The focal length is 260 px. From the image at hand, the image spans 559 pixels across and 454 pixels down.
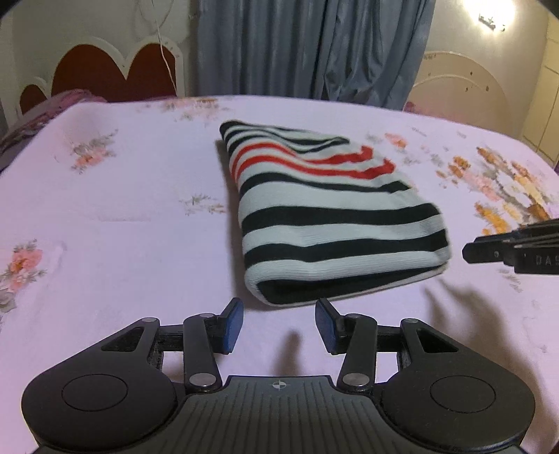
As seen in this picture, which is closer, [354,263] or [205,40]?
[354,263]

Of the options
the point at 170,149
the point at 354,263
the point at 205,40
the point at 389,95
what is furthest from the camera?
the point at 389,95

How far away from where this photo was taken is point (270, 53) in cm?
124.9

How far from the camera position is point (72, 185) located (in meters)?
0.271

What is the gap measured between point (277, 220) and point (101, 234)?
0.195 metres

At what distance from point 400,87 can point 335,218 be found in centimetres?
166.0

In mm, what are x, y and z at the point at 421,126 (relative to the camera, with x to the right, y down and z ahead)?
(321, -265, 496)

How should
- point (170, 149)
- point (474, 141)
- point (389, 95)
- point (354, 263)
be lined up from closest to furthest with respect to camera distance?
point (354, 263), point (170, 149), point (474, 141), point (389, 95)

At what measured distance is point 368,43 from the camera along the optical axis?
3.879ft

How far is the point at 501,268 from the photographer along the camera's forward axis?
0.875 ft

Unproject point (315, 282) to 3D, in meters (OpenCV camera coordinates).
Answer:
(0.026, 0.031, 0.198)

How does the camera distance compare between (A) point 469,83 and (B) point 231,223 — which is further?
(A) point 469,83

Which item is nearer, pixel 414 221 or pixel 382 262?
pixel 382 262

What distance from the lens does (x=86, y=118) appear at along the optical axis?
348mm

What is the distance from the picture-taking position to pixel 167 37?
3.601 ft

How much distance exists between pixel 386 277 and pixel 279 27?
1572 millimetres

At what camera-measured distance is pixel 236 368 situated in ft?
0.562

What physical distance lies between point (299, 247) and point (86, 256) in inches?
8.44

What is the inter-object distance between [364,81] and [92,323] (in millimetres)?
1696

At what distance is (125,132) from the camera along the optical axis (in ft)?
1.188

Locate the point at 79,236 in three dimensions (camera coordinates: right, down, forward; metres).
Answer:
(-0.224, -0.006, 0.228)

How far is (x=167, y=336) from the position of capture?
9.1cm

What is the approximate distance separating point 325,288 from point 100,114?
49.8cm
